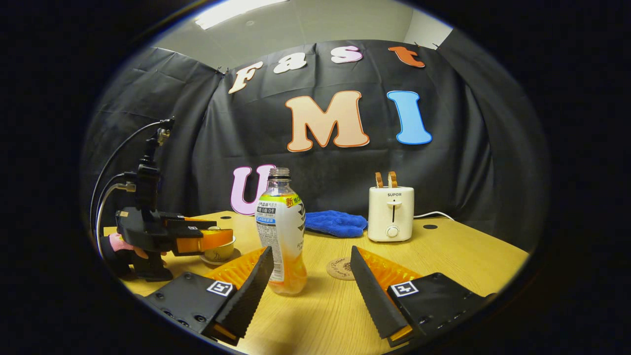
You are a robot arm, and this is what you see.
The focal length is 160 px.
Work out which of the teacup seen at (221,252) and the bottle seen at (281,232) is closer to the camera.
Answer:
The bottle
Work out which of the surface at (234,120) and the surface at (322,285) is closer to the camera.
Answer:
The surface at (322,285)
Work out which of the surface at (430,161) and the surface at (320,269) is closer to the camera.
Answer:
The surface at (320,269)
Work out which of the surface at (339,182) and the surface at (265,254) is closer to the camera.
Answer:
The surface at (265,254)
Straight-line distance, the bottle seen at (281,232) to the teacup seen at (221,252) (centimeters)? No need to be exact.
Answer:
21cm
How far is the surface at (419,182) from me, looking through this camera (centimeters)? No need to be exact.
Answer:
57cm
